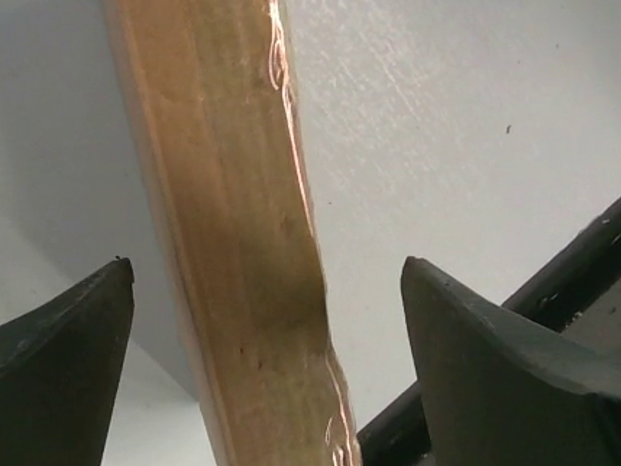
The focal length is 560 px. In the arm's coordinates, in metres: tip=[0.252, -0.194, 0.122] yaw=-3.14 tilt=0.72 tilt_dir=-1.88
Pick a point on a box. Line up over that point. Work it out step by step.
Box: pixel (220, 171)
Going straight down, the gripper lands at: (263, 258)
Offset right in the image ~ -0.014 m
Offset up in the image ~ 0.027 m
Image right, in the arm's axes = (cos(yaw), sin(yaw)) = (cos(-3.14), sin(-3.14)) = (-1.000, -0.002)
Image up, in the arm's axes = (-sin(yaw), cos(yaw)) = (0.002, -1.000)
Move = offset right * image right + offset up * image up = -0.014 * (-1.000, -0.002) + 0.027 * (0.002, -1.000) = (0.014, -0.027) m
Goal = tip + move = (0.252, -0.194) + (0.014, -0.027) = (0.266, -0.221) m
Length of the move = sqrt(0.014**2 + (-0.027)**2) = 0.030 m
Lined up to begin with (within 0.02 m)? 0.030 >= 0.02, so no
